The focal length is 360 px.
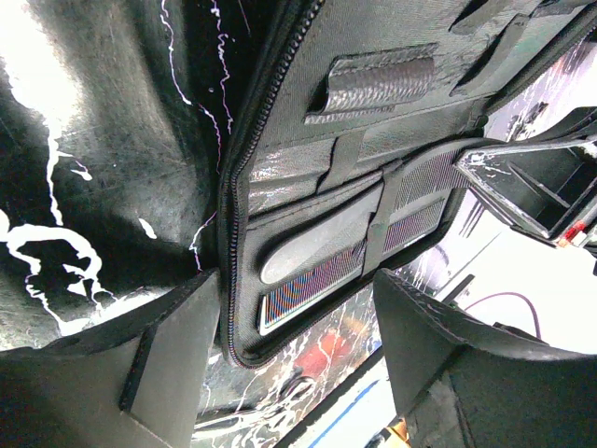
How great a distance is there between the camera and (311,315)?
0.675 feet

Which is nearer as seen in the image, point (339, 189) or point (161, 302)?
point (161, 302)

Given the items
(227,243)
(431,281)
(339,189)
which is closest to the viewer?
(227,243)

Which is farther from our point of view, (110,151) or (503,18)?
(503,18)

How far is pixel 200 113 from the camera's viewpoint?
4.28 inches

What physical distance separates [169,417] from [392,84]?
0.397ft

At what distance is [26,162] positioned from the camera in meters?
0.084

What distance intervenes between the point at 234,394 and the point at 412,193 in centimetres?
16.7

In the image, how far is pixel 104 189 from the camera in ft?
0.329

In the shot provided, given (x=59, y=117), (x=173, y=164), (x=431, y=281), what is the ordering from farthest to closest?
(x=431, y=281)
(x=173, y=164)
(x=59, y=117)

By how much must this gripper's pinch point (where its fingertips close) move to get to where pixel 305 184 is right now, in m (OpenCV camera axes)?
(0.004, -0.037, 0.002)

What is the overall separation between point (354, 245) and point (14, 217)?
0.520ft

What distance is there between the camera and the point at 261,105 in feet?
0.310

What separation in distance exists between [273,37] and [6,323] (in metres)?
0.105

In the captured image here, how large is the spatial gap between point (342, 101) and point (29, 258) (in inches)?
3.89

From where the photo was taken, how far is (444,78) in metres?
0.161

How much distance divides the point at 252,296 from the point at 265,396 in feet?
0.435

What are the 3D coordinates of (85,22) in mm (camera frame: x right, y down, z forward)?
(-47, -44, 78)

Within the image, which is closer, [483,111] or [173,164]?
[173,164]

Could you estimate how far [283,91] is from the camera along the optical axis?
9.5cm

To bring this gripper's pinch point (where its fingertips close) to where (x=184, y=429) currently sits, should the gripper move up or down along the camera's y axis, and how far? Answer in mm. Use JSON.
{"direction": "down", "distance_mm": 40}

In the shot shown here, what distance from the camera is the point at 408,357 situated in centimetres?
10.3

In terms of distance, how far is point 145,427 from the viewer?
0.259 ft

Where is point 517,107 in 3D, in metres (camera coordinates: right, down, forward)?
(0.199, -0.109, 0.329)

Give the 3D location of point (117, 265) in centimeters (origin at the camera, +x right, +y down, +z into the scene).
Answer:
(-5.9, 1.2, 11.6)

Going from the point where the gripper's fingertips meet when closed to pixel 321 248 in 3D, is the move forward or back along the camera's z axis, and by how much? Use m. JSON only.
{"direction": "forward", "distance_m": 0.033}

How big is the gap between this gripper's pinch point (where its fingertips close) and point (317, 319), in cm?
7.1
